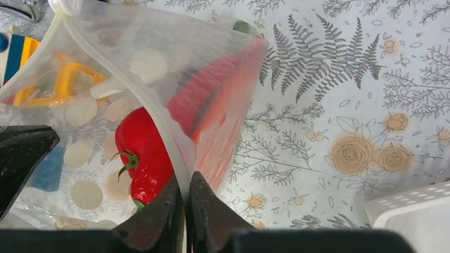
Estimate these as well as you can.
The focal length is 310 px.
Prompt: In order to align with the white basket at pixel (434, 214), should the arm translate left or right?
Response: Right.

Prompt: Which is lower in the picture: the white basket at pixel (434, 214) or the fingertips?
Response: The white basket at pixel (434, 214).

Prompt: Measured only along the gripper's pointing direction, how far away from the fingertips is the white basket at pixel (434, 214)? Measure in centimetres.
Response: 5.9 centimetres.

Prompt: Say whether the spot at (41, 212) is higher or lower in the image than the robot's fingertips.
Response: Lower.

